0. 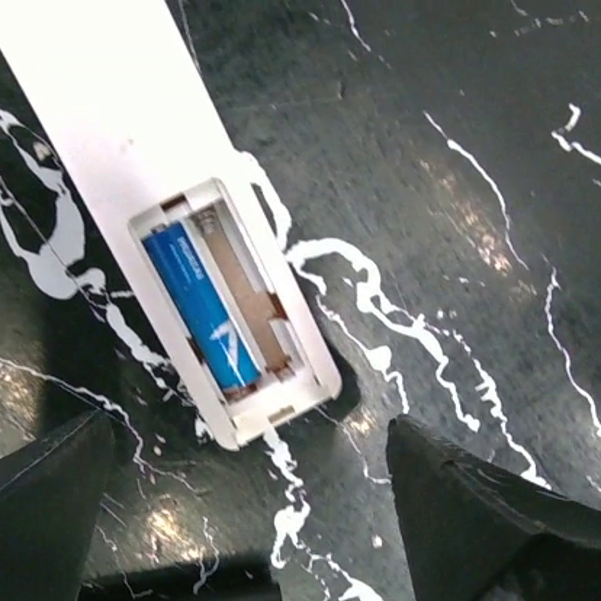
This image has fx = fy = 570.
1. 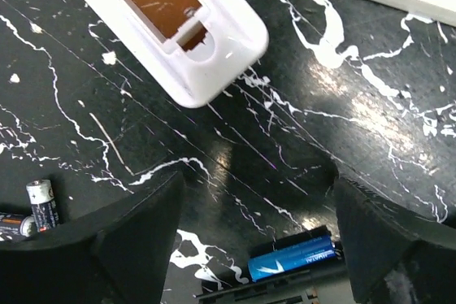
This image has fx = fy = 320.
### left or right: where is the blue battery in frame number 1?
right

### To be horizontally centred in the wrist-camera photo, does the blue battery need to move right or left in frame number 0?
right

